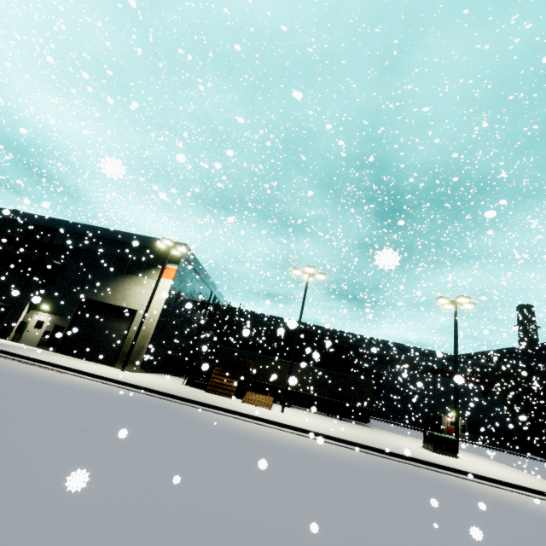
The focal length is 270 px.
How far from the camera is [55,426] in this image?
6.39 m

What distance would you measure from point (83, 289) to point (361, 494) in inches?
971

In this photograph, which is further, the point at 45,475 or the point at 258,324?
the point at 258,324

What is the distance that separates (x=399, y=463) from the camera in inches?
466

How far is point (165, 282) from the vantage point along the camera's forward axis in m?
22.7

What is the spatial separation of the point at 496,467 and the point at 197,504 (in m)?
20.3

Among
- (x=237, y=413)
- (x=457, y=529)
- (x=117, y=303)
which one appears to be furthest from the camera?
(x=117, y=303)

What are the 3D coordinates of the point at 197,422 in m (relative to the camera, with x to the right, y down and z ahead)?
(-2.85, 5.65, 10.30)

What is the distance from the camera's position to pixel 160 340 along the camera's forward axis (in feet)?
76.5

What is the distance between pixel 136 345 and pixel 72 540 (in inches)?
781

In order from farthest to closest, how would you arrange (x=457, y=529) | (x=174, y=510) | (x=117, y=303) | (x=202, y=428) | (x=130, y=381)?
(x=117, y=303) > (x=130, y=381) > (x=202, y=428) > (x=457, y=529) > (x=174, y=510)

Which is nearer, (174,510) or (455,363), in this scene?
(174,510)

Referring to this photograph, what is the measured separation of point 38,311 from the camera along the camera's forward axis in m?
22.4

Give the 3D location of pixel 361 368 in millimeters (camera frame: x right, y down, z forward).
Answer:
(9850, 10706, 30453)

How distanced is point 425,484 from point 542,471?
24.2 m

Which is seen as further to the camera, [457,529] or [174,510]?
[457,529]

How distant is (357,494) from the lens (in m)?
6.77

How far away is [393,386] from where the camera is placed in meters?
39.5

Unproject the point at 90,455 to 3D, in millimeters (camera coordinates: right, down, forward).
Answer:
(-3560, 3560, 5336)

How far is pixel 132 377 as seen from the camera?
1675 centimetres

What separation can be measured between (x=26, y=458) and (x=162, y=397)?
9.40m

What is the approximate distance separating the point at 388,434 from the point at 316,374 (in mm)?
7810

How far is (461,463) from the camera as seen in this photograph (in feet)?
46.7
